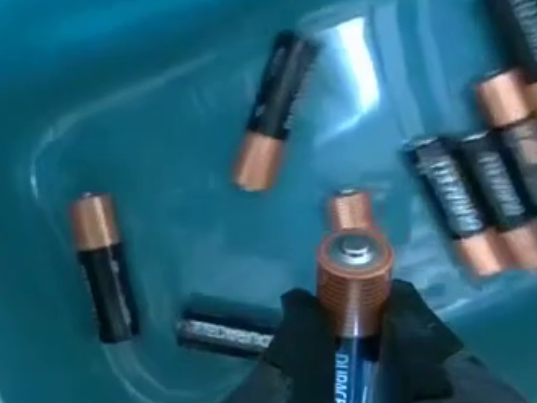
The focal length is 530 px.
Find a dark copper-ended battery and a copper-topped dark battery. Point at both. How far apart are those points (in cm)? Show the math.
Dark copper-ended battery: at (440, 169), depth ≈ 16.8 cm
Copper-topped dark battery: at (96, 233), depth ≈ 16.8 cm
Difference in the image plane ≈ 11.1 cm
Depth difference = 16.8 − 16.8 = 0.0 cm
Straight-line distance = √(difference in the image plane² + depth difference²) = √(11.1² + 0.0²) = 11.1 cm
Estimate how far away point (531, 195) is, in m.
0.170
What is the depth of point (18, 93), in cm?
14.0
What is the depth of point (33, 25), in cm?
11.4
